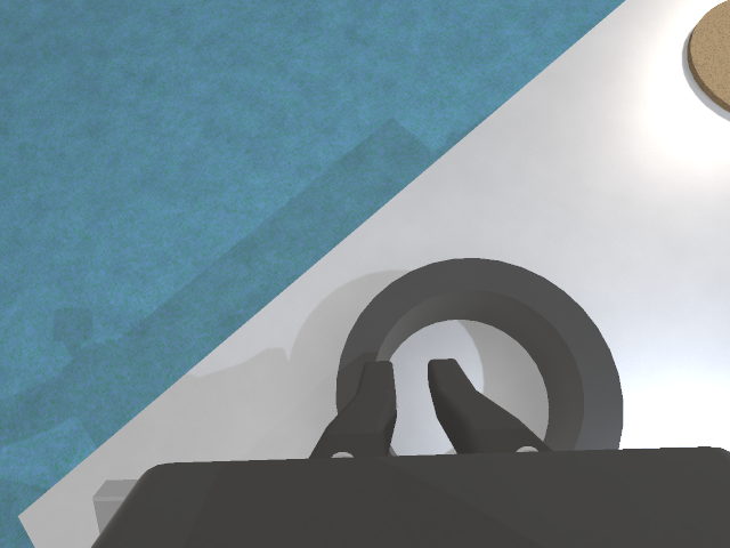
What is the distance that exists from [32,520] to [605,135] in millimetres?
336

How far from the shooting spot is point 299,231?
1.04 meters

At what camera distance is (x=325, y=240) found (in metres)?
1.03

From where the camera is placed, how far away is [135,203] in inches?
43.28

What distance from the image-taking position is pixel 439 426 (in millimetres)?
224

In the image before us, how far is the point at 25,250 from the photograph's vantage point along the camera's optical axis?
1.08m

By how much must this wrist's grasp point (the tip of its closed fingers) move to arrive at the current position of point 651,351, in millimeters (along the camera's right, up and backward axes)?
(117, -5, -77)

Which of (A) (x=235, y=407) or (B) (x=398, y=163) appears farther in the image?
(B) (x=398, y=163)

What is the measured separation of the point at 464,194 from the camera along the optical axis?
0.26 metres

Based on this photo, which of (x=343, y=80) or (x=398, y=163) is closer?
(x=398, y=163)

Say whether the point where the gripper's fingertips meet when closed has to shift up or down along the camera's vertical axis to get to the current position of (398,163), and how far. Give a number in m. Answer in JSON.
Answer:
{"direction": "up", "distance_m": 0.268}

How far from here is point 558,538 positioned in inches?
2.71

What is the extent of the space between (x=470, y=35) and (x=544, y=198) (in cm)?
106.4

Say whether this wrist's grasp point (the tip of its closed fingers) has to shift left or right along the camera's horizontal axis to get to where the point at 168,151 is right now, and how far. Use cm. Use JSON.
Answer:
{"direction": "left", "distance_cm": 46.2}

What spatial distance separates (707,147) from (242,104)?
106.9 centimetres

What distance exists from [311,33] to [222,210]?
0.50 meters

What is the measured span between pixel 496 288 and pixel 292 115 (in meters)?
1.04

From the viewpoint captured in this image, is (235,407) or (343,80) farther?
(343,80)

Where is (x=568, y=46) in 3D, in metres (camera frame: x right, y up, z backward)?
(0.464, 0.519, -1.137)

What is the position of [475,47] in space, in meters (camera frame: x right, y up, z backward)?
(0.256, 0.526, -1.159)

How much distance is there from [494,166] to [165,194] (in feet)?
3.23

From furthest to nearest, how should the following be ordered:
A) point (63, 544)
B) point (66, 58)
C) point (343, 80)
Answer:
point (66, 58)
point (343, 80)
point (63, 544)

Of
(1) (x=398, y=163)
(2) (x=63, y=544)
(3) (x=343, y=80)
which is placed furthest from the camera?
(3) (x=343, y=80)

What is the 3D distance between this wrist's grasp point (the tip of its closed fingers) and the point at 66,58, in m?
1.46

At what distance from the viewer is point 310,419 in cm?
23.0

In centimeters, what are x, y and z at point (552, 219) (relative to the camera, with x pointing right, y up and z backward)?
(9.5, 2.7, -25.2)

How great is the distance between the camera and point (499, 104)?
1.10 metres
